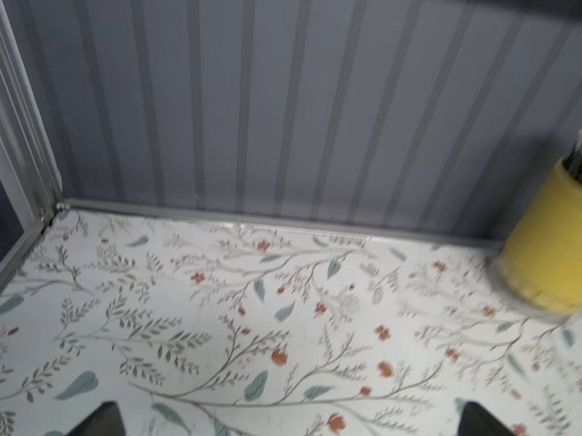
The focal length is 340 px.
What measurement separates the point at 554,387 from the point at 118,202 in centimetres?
56.9

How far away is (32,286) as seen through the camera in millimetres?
344

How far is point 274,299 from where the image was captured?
37.4cm

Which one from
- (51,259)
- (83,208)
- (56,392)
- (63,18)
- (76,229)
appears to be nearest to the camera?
(56,392)

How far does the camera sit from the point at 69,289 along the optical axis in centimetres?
34.7

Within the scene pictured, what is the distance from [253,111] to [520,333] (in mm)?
395

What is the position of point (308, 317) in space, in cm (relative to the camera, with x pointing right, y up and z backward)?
(1.8, -10.1, -36.2)

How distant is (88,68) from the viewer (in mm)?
377

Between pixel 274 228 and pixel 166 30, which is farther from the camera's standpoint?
pixel 274 228

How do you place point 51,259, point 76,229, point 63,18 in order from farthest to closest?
1. point 76,229
2. point 51,259
3. point 63,18

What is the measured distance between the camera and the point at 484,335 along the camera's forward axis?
1.243 ft

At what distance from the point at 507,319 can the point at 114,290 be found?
0.447 meters

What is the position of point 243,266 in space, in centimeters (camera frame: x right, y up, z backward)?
(-5.7, -5.5, -40.3)

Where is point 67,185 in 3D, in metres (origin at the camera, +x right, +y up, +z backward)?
(-0.310, 0.042, -0.467)

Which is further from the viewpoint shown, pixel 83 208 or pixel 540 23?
pixel 83 208

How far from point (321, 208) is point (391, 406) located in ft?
0.880

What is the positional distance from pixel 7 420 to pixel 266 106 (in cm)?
36.4

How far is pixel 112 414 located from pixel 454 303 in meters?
0.406

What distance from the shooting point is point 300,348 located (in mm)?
336

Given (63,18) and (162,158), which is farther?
(162,158)

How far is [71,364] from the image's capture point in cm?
29.2

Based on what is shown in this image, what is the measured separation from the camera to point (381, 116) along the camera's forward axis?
0.418 m

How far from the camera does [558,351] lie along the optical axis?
376 millimetres
